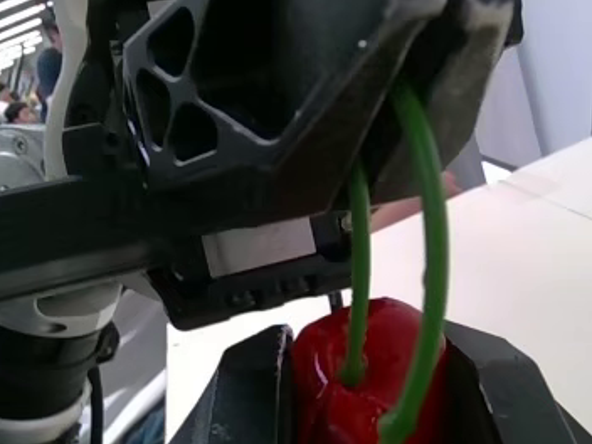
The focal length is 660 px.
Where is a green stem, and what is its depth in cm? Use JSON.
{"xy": [352, 374], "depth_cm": 7.6}
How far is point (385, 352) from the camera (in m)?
0.078
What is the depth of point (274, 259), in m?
0.120
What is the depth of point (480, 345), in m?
0.078
